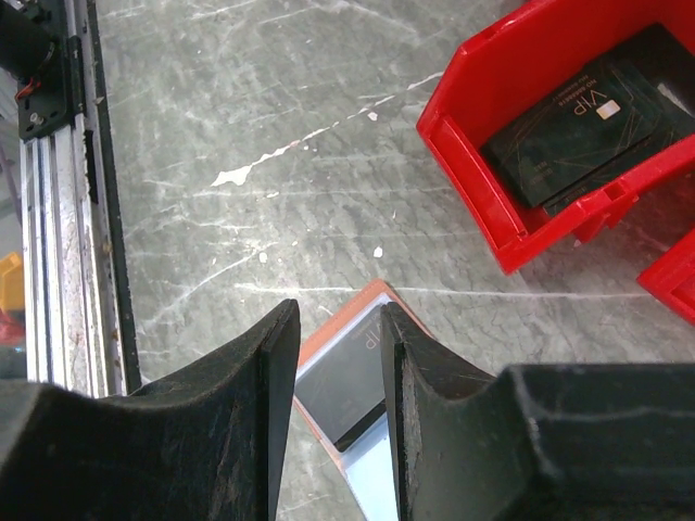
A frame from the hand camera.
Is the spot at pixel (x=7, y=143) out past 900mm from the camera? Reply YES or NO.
NO
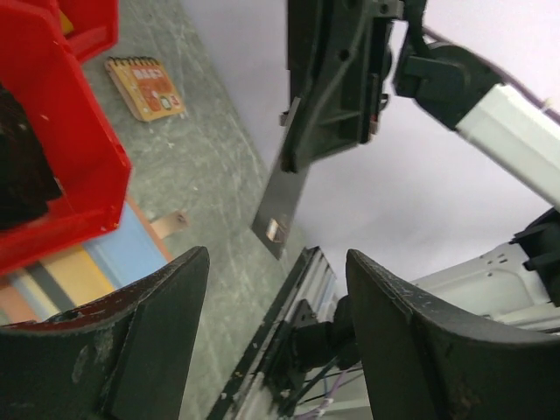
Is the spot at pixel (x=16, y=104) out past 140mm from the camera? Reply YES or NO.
YES
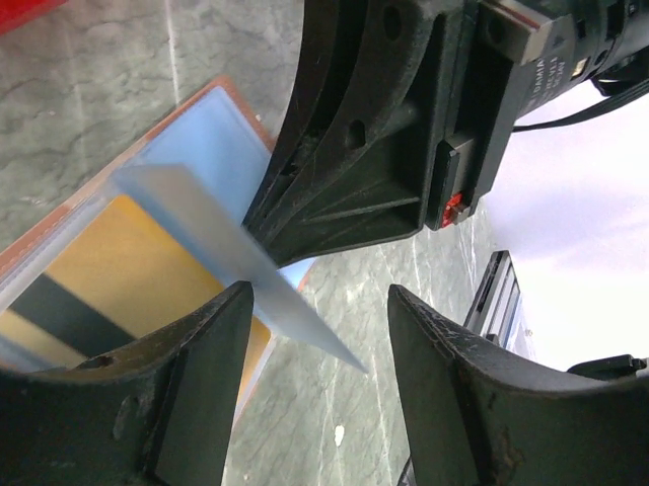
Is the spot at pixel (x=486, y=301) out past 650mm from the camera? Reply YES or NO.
NO
